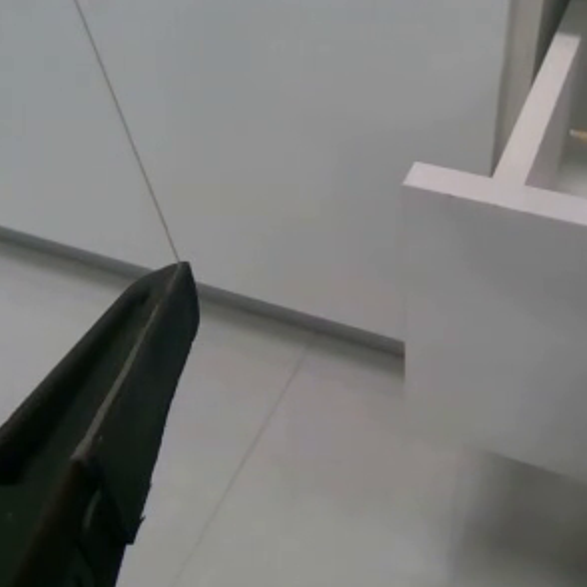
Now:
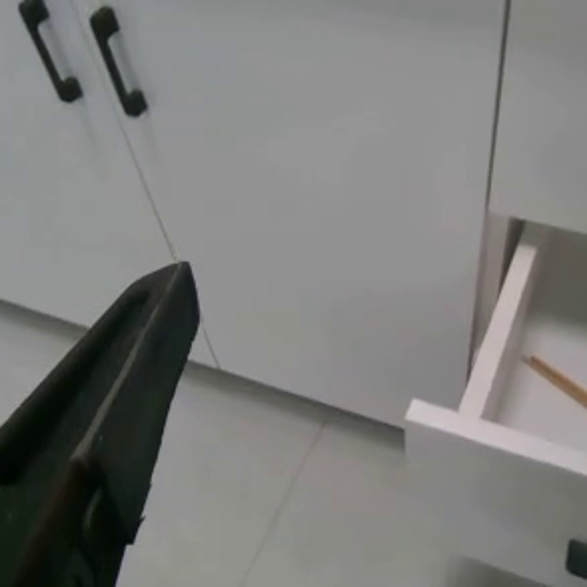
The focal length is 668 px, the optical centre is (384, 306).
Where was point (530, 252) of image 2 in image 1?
[571, 41]
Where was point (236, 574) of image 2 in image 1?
[200, 519]
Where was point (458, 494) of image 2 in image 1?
[478, 329]
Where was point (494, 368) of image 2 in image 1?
[532, 155]
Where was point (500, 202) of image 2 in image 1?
out of view
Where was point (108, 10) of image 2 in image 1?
out of view
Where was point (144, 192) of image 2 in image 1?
[78, 16]
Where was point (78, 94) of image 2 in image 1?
out of view
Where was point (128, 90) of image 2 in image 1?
out of view
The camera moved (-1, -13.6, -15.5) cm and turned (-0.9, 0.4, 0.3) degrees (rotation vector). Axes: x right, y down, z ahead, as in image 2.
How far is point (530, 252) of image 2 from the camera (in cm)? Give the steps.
Same point in image 1: (571, 41)
Lens distortion: small
With the camera's turn undone = (571, 41) rotated by (0.9, -0.4, -0.3) degrees = (566, 28)
Shift in y = 28 - 252 = -224 px
Pixels from centre = 28 - 306 = -278 px
Depth = (focal length × move down - pixels from centre × move ahead) / shift = (668 × (-13.6) - (-278) × (-15.5)) / (-224) = (-9084.8 - 4309) / (-224) = -13393.8 / (-224) = 59.8 cm
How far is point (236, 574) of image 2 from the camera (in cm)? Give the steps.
Same point in image 1: (200, 519)
Lens distortion: small
With the camera's turn undone = (200, 519) rotated by (0.9, -0.4, -0.3) degrees = (197, 509)
Shift in y = 509 - 574 = -65 px
Pixels from centre = 509 - 306 = 203 px
Depth = (focal length × move down - pixels from centre × move ahead) / shift = (668 × (-13.6) - 203 × (-15.5)) / (-65) = (-9084.8 - (-3146.5)) / (-65) = -5938.3 / (-65) = 91.4 cm
